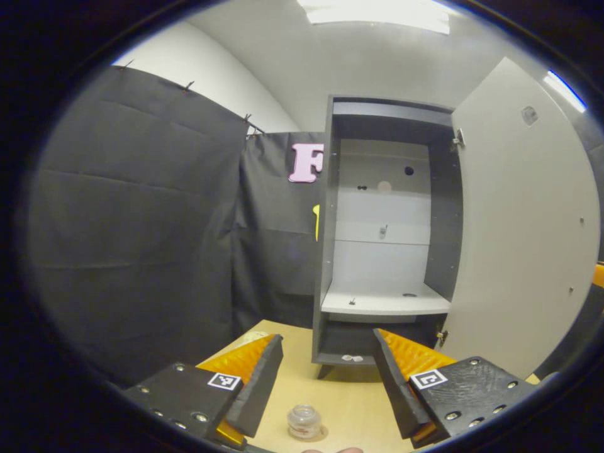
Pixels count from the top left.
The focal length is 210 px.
Question: From the camera's viewpoint, is the point at (388, 139) closer in than the point at (219, 230)? Return a boolean.
Answer: true

Question: Can you tell me whether the point at (416, 290) or the cabinet at pixel (383, 233) is closer to the camera? Answer "NOT_FOUND" if you can't see it.
Answer: the point at (416, 290)

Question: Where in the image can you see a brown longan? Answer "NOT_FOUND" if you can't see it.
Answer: NOT_FOUND

Question: How far away does the point at (213, 145) sit from the point where this was shot? Round it.
Answer: approx. 100 cm

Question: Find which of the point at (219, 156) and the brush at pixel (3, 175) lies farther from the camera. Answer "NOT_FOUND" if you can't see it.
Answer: NOT_FOUND

